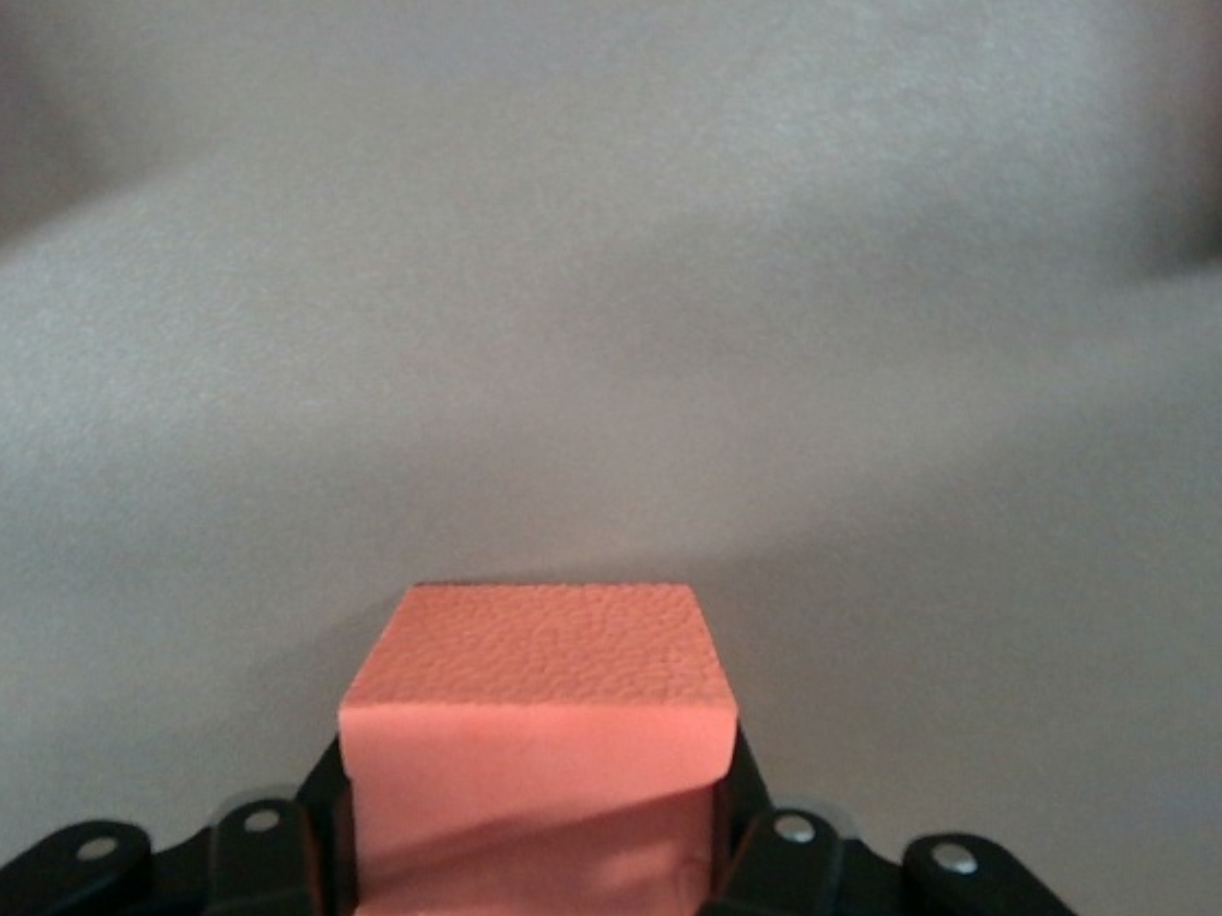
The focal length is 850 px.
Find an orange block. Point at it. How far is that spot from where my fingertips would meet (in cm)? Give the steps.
Where the fingertips would meet: at (546, 771), depth ~ 16.4 cm
Orange block: at (536, 735), depth ~ 12.3 cm
Ahead = object depth - fingertip depth = 12.3 - 16.4 = -4.1 cm
Right of the fingertips ~ 0.1 cm
Down from the fingertips ~ -2.1 cm
Distance = sqrt(ahead**2 + right**2 + down**2) = sqrt((-4.1)**2 + 0.1**2 + (-2.1)**2) = 4.6 cm
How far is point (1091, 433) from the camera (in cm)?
17.9
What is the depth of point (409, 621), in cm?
15.7
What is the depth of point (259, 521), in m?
0.175
